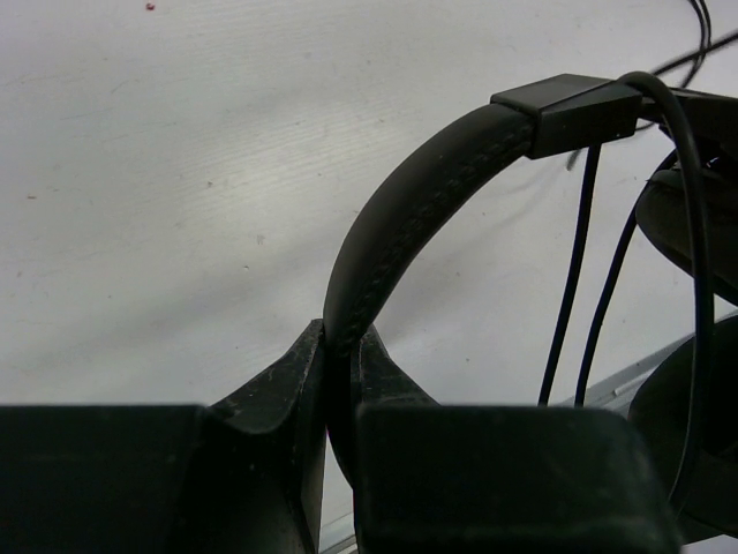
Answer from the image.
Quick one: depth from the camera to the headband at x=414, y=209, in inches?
Approximately 4.0 inches.
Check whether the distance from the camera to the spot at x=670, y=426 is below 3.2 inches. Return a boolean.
False
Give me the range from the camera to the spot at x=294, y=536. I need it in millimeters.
Approximately 75 millimeters.
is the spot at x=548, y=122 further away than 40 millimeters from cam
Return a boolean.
True
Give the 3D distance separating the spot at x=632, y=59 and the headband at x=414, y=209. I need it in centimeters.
Approximately 38.2 centimeters.
